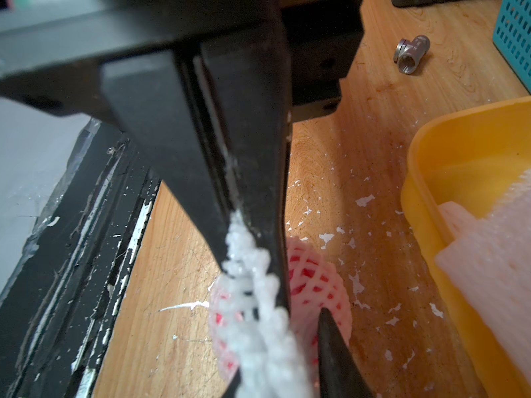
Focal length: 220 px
The small metal fitting lies ahead of the gripper tips, along the gripper axis, by 26.0 centimetres.
Compared with the jaws, the small metal fitting is off to the right.
Pointing the fingers straight at the yellow tray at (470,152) calls for a shift of 15.7 centimetres right and 2.9 centimetres up.
The approach-axis offset between the TCP and the yellow tray is 13.6 centimetres.
